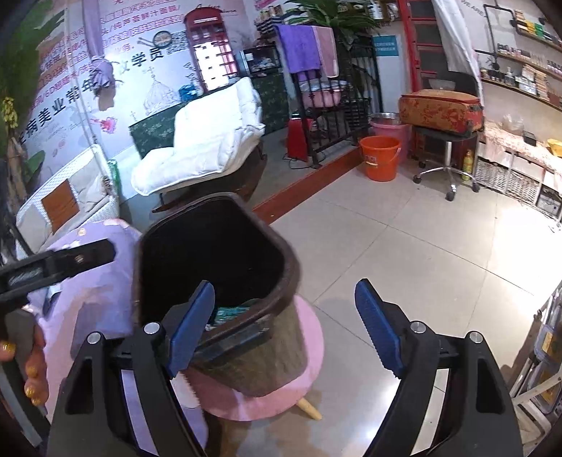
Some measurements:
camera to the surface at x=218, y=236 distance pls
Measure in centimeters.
approx. 44.5 centimeters
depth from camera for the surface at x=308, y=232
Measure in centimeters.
approx. 118.8 centimeters
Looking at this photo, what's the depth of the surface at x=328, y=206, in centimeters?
approx. 133.3 centimeters
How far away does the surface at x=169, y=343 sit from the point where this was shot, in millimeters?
approx. 65 millimeters
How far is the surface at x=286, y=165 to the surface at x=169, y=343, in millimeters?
approx. 1640 millimeters
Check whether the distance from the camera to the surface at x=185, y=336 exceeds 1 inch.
yes
